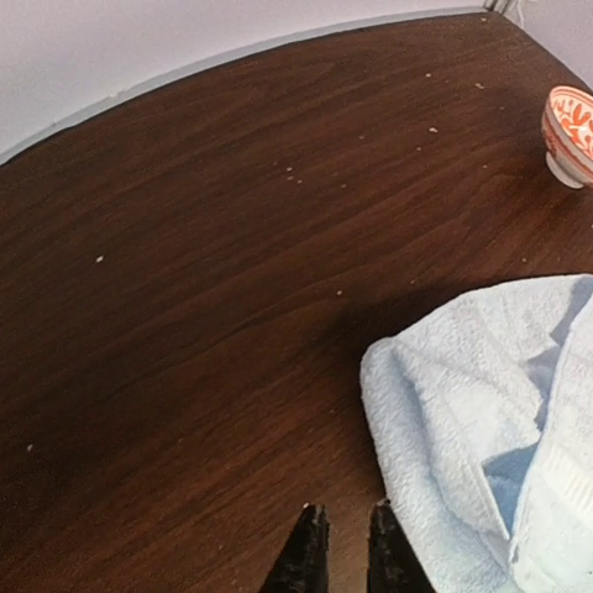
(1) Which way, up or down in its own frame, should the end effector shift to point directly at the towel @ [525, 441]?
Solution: down
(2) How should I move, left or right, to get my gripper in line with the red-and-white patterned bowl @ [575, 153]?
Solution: right
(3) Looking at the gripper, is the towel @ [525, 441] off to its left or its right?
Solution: right
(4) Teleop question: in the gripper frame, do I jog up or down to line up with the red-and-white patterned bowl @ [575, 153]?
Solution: up
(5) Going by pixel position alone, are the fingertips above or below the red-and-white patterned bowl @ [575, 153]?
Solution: below
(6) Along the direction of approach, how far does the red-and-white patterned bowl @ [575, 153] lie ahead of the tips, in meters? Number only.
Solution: 0.253
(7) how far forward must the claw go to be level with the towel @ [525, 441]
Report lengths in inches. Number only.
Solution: 3.6
